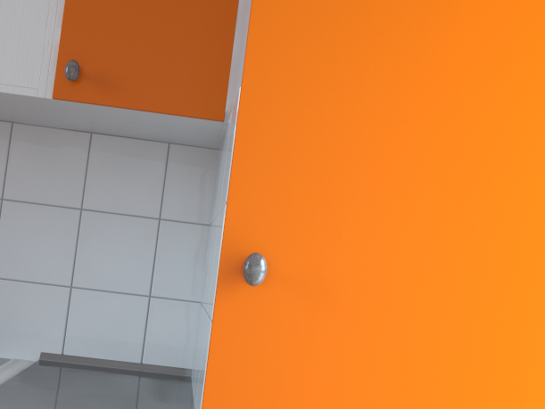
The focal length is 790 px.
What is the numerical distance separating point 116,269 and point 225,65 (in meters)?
0.59

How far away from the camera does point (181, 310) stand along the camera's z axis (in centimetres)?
187

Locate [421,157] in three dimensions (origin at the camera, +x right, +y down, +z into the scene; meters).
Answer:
(0.18, -0.06, 0.99)

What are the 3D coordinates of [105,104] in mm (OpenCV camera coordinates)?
(-324, -194, 1532)

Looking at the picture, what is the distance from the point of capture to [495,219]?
99 centimetres

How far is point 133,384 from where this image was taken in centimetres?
162

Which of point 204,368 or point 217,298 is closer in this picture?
point 217,298

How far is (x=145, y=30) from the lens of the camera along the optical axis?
1.55m

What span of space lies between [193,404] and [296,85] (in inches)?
28.6

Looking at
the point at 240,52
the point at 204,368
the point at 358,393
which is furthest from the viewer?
the point at 240,52

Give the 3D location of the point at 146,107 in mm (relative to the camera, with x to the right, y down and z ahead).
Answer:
(-245, -189, 1540)

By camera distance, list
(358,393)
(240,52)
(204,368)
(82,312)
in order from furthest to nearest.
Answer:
1. (82,312)
2. (240,52)
3. (204,368)
4. (358,393)

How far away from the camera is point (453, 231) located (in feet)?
3.22

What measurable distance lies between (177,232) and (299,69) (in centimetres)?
96

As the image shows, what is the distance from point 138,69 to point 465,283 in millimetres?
836

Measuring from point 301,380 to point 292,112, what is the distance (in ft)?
1.09

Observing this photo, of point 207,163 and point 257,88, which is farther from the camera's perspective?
point 207,163

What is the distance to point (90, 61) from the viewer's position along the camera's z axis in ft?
5.04

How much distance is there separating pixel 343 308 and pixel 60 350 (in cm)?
107

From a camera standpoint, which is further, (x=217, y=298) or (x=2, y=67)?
(x=2, y=67)

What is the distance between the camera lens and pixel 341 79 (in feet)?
3.27

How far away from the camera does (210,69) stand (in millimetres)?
1562

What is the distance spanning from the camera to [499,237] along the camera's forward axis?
98 cm
